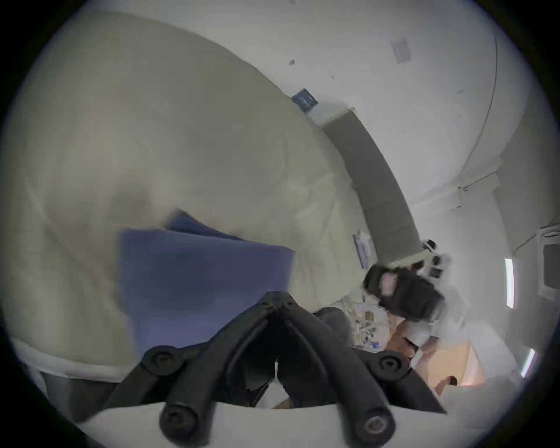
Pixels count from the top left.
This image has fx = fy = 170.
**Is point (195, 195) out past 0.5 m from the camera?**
No

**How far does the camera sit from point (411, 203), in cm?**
Roughly 125.7 cm from the viewpoint.

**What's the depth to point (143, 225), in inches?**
5.7 in or so.

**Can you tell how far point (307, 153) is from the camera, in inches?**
Roughly 23.4 in.

